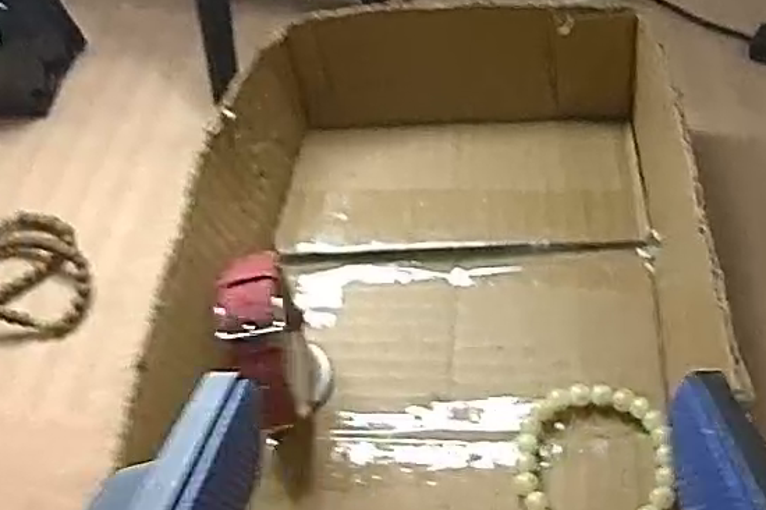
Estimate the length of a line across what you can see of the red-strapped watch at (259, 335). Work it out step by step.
Real size ≈ 5.9 cm
Opposite edges: (240, 258), (283, 428)
Apparent size = √((283 - 240)² + (428 - 258)²) = 175 px
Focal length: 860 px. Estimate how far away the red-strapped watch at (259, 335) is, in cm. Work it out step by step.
Distance from the camera = focal length · real size / apparent size = 860 · 5.9 / 175 = 29.0 cm
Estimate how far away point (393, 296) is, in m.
0.33
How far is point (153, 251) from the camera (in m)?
0.37
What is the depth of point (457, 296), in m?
0.33
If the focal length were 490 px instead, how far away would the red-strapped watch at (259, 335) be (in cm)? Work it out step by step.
Distance from the camera = focal length · real size / apparent size = 490 · 5.9 / 175 = 16.5 cm
